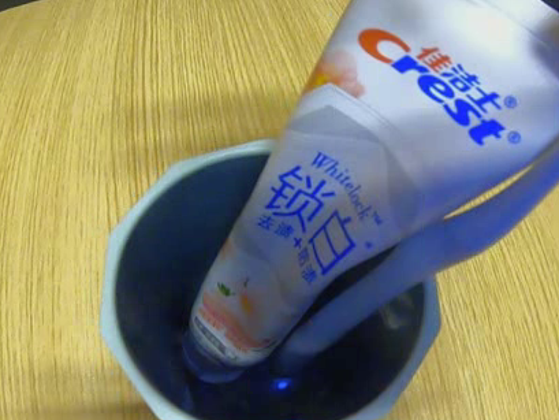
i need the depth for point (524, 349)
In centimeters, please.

21.0

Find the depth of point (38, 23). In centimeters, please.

33.4

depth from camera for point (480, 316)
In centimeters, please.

22.0

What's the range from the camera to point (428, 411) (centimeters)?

19.3

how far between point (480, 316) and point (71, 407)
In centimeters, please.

22.7

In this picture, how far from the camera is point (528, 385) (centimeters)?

19.8

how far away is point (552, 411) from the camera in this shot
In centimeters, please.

18.9

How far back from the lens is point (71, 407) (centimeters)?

18.3

